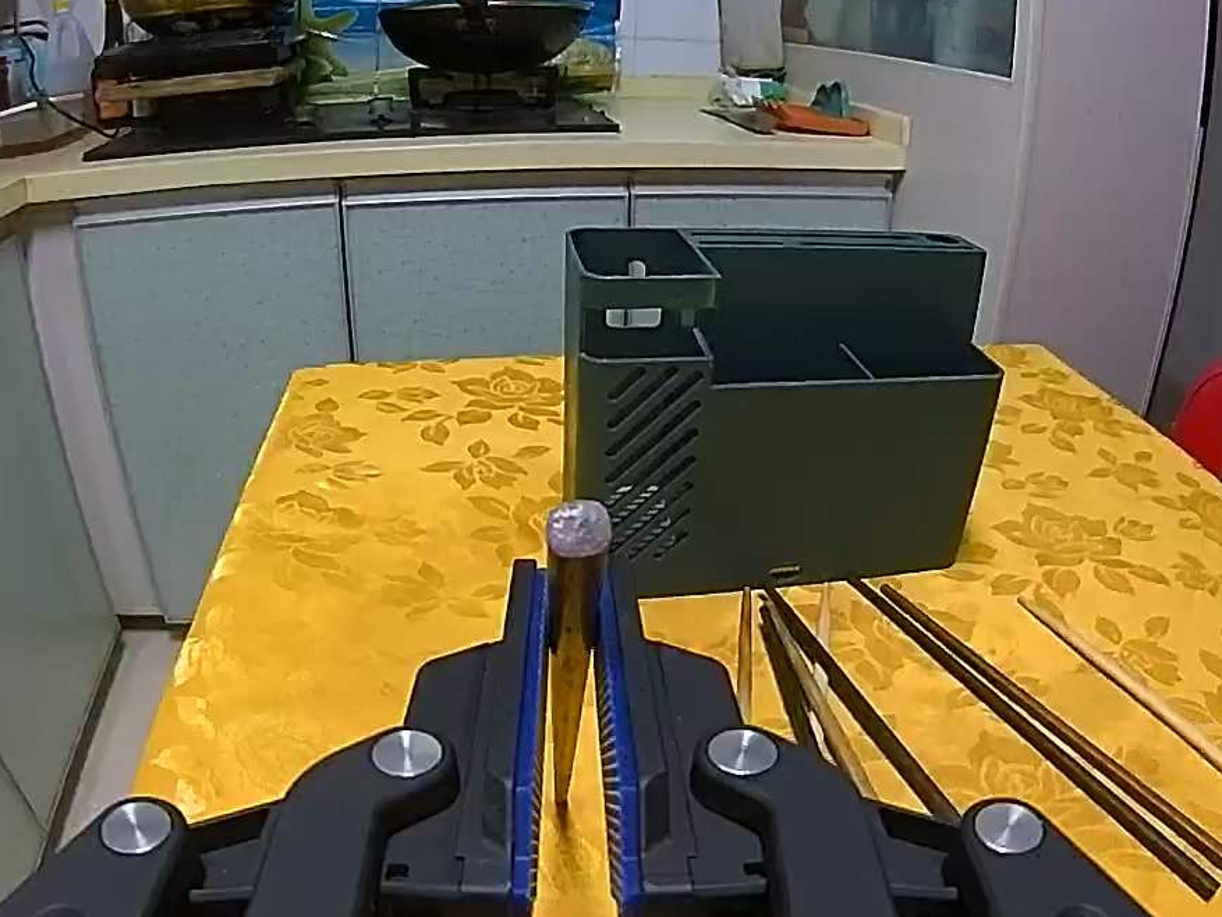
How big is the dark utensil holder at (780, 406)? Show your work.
Physical size ≈ 17.3 cm
Opposite edges: (780, 584), (784, 232)
Size in pixels = √((784 − 780)² + (584 − 232)²) = 352 px
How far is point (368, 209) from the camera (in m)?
1.044
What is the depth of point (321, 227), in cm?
104.3
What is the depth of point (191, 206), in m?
1.007
